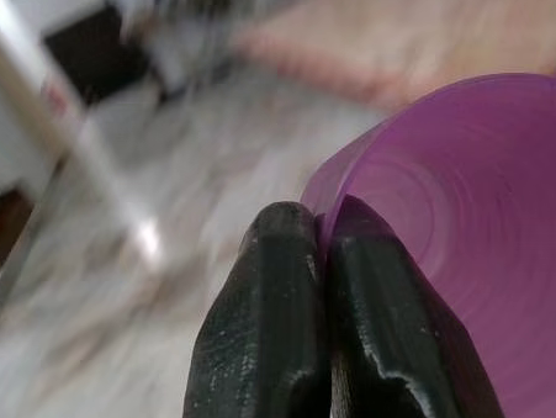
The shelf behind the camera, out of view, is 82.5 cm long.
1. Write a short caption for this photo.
Gripper holding a cup's rim
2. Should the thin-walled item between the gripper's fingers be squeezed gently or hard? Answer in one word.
Gently
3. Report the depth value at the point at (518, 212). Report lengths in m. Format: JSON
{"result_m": 0.129}
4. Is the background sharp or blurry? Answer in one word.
Blurry
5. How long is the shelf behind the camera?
82.5 cm
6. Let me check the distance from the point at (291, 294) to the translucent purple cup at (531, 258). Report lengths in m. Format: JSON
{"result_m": 0.090}
